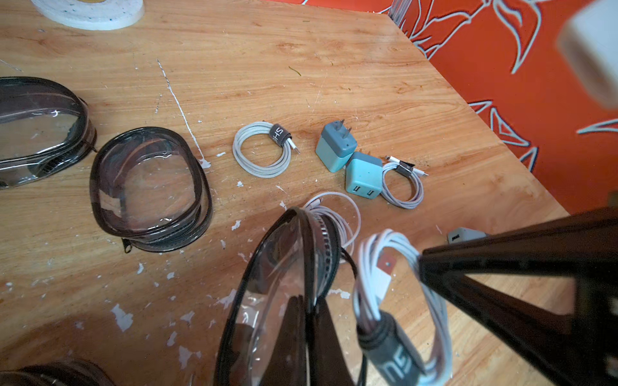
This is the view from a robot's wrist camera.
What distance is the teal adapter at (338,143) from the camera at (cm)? 24.8 centimetres
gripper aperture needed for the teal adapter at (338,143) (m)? 0.048 metres
